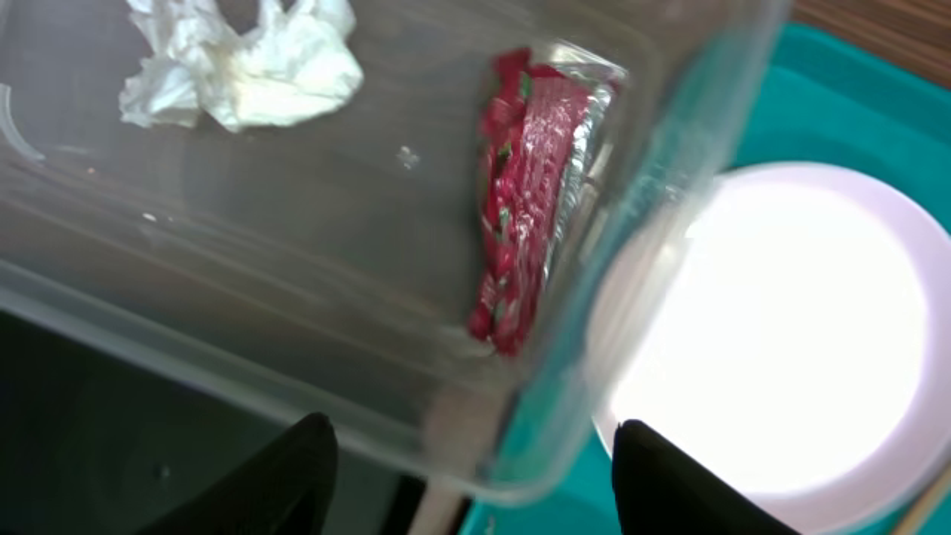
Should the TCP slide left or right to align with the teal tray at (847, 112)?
Pretty sure it's right.

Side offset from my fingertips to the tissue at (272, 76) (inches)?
Just about 3.3 in left.

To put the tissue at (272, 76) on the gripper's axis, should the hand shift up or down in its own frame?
Move the gripper up.

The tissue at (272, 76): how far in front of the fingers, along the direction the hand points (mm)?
Estimated 141 mm.

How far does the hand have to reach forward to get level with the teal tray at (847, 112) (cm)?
17.3 cm along the approach axis.

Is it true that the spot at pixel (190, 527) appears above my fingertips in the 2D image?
No.

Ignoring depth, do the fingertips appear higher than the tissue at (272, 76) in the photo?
No.

